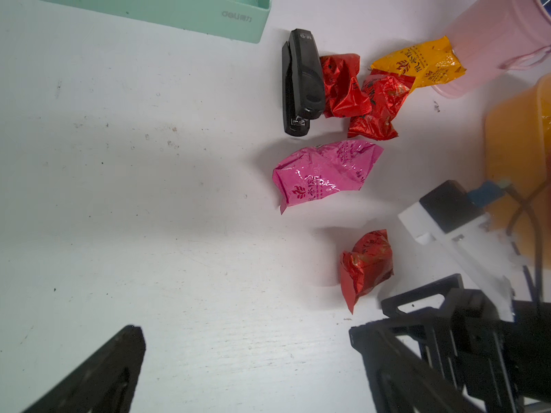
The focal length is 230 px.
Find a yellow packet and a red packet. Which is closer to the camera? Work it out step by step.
Yellow packet: at (429, 62), depth ≈ 27.5 cm
Red packet: at (367, 264), depth ≈ 22.6 cm
Comparison: 22.6 < 27.5
Answer: red packet
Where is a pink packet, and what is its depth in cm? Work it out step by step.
Pixel: (330, 168)
Edges: (321, 145), (335, 192)
Span in the image = sqrt((335 - 321)^2 + (192 - 145)^2) = 49 px
Physical span ≈ 4.6 cm
Distance from the camera = focal length * physical span / span in the image = 230 * 4.6 / 49 = 21.6 cm
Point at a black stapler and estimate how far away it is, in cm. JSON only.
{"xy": [300, 59], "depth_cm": 24.2}
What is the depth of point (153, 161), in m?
0.230
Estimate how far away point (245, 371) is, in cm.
22.6
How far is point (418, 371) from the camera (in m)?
0.068
